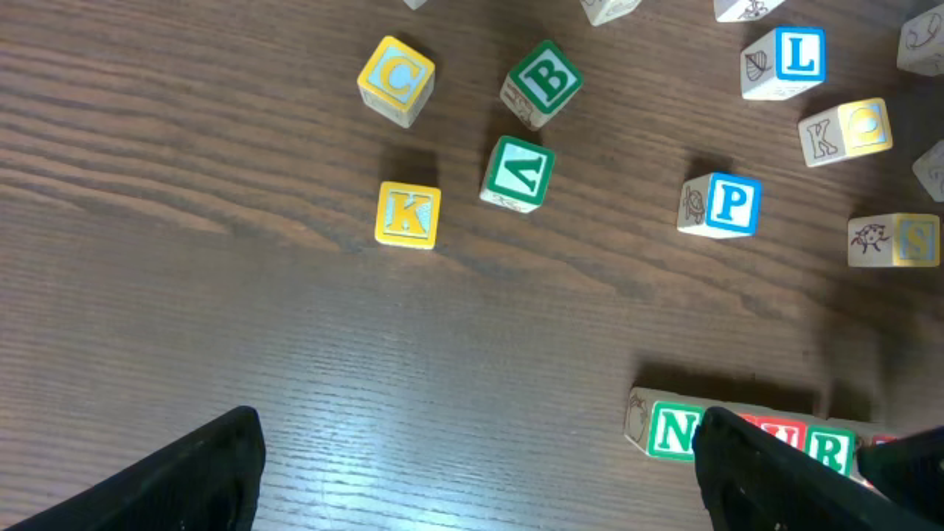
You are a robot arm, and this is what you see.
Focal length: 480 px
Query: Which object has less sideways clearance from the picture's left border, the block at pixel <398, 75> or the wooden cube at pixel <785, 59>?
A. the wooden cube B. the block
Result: B.
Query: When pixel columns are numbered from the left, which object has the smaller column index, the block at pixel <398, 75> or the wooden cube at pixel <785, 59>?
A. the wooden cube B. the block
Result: B.
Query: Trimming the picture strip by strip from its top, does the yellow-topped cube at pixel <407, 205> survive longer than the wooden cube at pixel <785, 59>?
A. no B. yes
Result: B.
